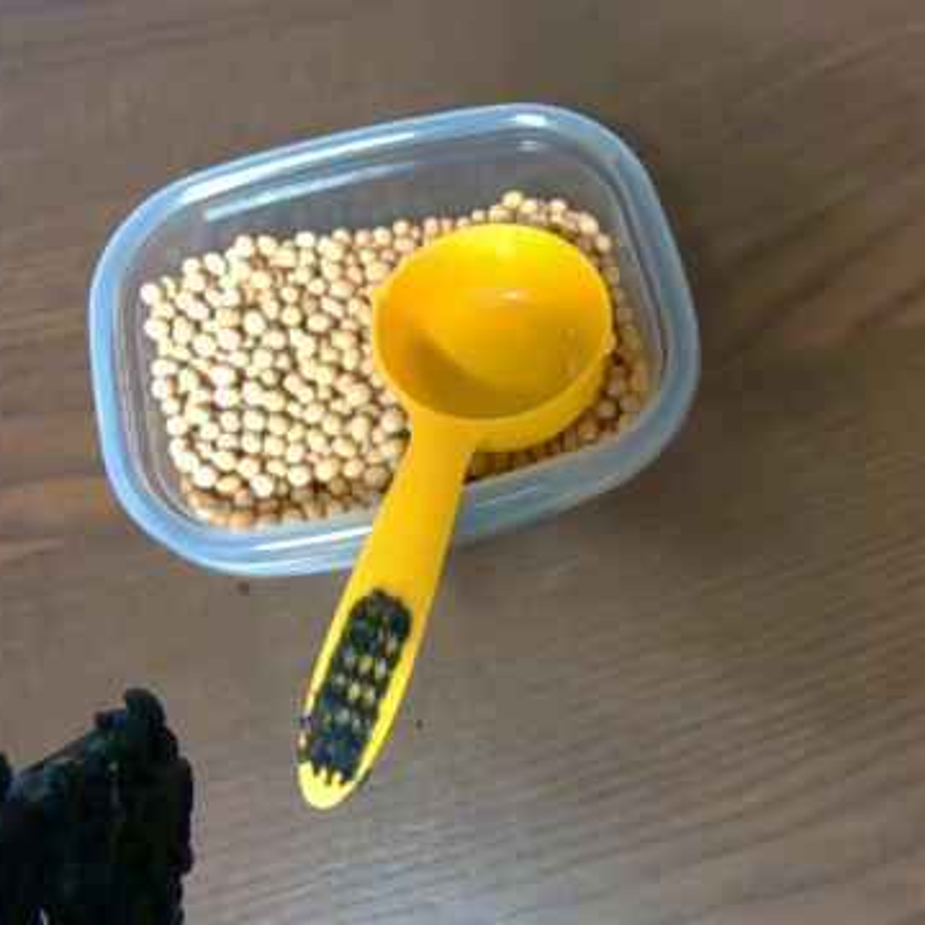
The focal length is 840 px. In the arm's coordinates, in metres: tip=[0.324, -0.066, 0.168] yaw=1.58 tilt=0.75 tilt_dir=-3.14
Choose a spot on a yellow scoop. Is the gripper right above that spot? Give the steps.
Yellow scoop: at (489, 312)
Where the gripper would land: (569, 745)
Error right in the picture: about -0.024 m
Error up in the picture: about 0.121 m
Picture right, in the arm's axes = (cos(yaw), sin(yaw)) = (cos(1.58), sin(1.58)) = (-0.009, 1.000)
Picture up, in the arm's axes = (-sin(yaw), cos(yaw)) = (-1.000, -0.009)
Move = error right * picture right + error up * picture up = -0.024 * (-0.009, 1.000) + 0.121 * (-1.000, -0.009) = (-0.121, -0.025) m
Goal = tip + move = (0.324, -0.066) + (-0.121, -0.025) = (0.203, -0.091) m
Length of the move = sqrt((-0.121)^2 + (-0.025)^2) = 0.124 m
Lined up (within 0.02 m)? 0.124 >= 0.02, so no
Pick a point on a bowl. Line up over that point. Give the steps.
Bowl: at (432, 165)
Where the gripper would land: (569, 745)
Error right in the picture: about -0.041 m
Error up in the picture: about 0.162 m
Picture right, in the arm's axes = (cos(yaw), sin(yaw)) = (cos(1.58), sin(1.58)) = (-0.009, 1.000)
Picture up, in the arm's axes = (-sin(yaw), cos(yaw)) = (-1.000, -0.009)
Move = error right * picture right + error up * picture up = -0.041 * (-0.009, 1.000) + 0.162 * (-1.000, -0.009) = (-0.162, -0.042) m
Goal = tip + move = (0.324, -0.066) + (-0.162, -0.042) = (0.162, -0.108) m
Length of the move = sqrt((-0.162)^2 + (-0.042)^2) = 0.167 m
Already lined up (within 0.02 m)? 0.167 >= 0.02, so no
